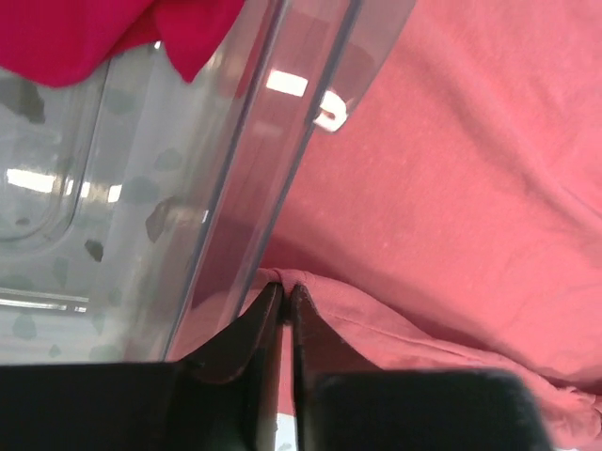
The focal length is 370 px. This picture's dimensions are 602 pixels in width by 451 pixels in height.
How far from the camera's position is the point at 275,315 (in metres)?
0.109

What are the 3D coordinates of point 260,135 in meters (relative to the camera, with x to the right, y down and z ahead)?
(-0.023, -0.046, 0.180)

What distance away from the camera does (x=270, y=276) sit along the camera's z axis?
206 mm

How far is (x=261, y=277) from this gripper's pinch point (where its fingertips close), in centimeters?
6.0

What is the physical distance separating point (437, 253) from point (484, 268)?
0.048 meters

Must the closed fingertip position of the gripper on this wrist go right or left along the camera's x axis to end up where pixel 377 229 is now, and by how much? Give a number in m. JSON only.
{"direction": "right", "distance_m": 0.051}

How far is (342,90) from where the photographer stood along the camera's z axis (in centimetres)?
18.2

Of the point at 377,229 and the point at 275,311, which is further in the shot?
the point at 377,229

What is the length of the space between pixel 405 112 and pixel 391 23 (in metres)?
0.044

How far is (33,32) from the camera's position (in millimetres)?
130

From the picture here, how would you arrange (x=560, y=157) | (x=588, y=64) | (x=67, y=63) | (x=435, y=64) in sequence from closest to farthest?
(x=67, y=63) < (x=435, y=64) < (x=588, y=64) < (x=560, y=157)

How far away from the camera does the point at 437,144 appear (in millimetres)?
209

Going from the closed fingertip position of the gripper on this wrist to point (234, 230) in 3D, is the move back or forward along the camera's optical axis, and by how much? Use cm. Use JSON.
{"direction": "forward", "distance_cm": 4.7}

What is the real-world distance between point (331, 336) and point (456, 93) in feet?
0.548

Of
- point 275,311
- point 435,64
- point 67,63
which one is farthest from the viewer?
point 435,64

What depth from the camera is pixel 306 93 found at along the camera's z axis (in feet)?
0.588

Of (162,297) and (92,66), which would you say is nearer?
(92,66)

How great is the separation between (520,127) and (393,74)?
95 mm

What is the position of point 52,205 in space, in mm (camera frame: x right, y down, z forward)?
(-114, -10, 162)

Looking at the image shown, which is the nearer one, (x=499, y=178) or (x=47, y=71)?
(x=47, y=71)

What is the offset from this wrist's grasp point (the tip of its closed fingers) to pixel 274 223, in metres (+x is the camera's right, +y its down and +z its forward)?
(-0.010, -0.027, 0.052)

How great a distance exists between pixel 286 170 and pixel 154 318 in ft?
0.358

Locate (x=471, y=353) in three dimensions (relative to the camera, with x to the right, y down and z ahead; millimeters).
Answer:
(133, 101, 293)

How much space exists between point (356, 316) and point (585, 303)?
230mm

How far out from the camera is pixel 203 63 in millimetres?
152

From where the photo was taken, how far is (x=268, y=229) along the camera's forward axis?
0.201 metres

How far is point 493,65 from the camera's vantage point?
0.199 m
